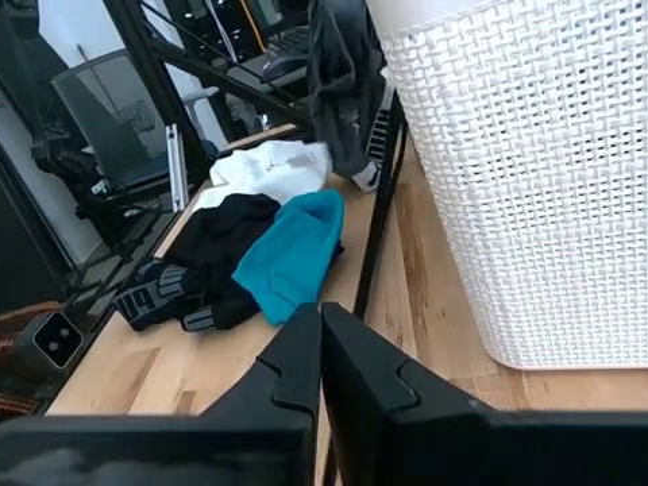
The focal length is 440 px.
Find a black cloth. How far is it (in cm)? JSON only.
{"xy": [185, 289], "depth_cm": 39.3}
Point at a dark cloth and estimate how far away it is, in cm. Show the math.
Location: (347, 60)
Endpoints: (309, 88), (384, 88)
Size in pixels = 384 - 309 = 75 px
Actual size ≈ 7.6 cm
Distance = focal length · actual size / size in pixels = 440 · 7.6 / 75 = 44.6 cm
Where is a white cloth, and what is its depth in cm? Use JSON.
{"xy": [281, 169], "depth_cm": 54.8}
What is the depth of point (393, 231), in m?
0.421
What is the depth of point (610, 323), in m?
0.204
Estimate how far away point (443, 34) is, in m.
0.146
